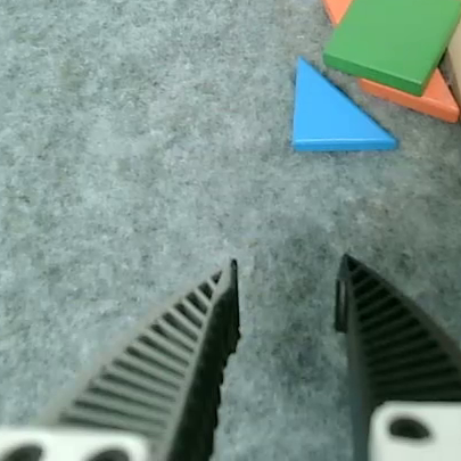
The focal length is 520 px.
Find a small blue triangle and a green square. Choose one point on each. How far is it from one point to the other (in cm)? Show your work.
Small blue triangle: at (330, 124), depth: about 16.1 cm
Green square: at (390, 39), depth: about 16.2 cm
Difference across the image: about 3.3 cm
Depth difference = 16.2 - 16.1 = 0.1 cm
Straight-line distance = sqrt(difference across the image^2 + depth difference^2) = sqrt(3.3^2 + 0.1^2) = 3.3 cm
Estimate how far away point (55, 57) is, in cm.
18.8
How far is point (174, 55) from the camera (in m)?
0.183
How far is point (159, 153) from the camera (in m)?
0.169
